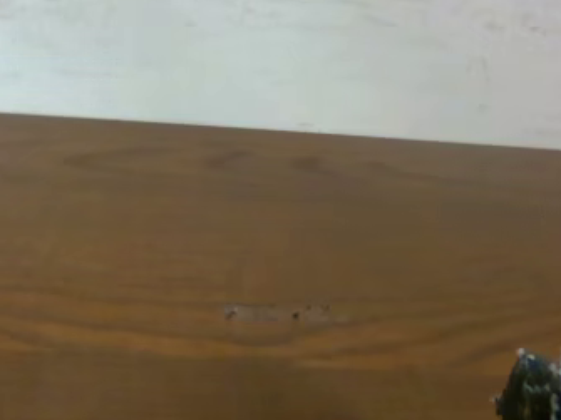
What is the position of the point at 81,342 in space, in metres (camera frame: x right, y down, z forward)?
(-0.120, 0.080, 0.316)

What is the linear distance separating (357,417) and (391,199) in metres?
0.257

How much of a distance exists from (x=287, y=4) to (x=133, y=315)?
36.6cm

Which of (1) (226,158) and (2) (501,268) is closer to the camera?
(2) (501,268)

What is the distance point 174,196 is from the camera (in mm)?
472

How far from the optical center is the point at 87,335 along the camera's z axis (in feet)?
1.051

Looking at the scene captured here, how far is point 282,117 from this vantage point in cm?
61.9

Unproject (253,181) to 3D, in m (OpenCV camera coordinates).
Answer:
(-0.027, -0.027, 0.513)

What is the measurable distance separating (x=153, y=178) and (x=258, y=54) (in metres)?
0.185

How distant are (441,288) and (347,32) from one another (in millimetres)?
299

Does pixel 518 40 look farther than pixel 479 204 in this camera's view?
Yes

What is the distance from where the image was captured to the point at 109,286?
36.0 centimetres

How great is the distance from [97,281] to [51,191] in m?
0.133

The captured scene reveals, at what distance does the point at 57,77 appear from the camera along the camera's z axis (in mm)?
568

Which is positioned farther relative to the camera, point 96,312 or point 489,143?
point 489,143

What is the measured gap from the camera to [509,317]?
1.288 ft

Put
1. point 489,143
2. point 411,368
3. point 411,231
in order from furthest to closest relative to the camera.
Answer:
point 489,143 → point 411,231 → point 411,368

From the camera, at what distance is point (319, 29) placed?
0.573 meters

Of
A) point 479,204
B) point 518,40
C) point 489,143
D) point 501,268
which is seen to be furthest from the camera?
point 489,143

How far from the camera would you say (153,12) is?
21.53 inches

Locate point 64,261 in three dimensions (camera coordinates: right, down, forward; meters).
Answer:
(-0.156, 0.037, 0.376)

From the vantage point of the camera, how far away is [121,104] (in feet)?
1.939

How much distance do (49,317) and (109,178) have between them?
0.186m
